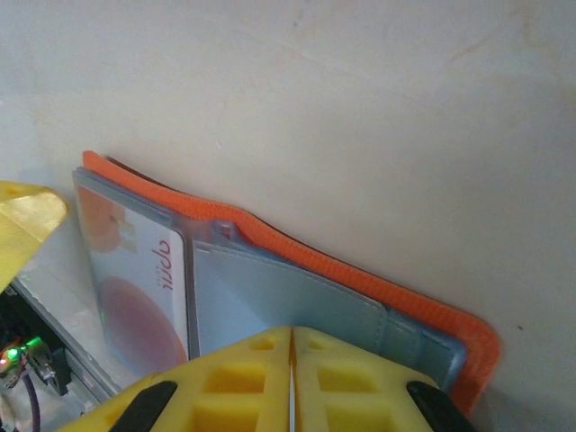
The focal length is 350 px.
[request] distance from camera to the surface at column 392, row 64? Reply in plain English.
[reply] 0.065 meters.
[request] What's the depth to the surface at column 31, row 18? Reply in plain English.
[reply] Maybe 0.139 meters.
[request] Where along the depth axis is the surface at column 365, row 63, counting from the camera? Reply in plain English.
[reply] It's about 0.068 meters away.
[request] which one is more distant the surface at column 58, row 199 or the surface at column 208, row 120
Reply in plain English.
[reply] It's the surface at column 58, row 199.
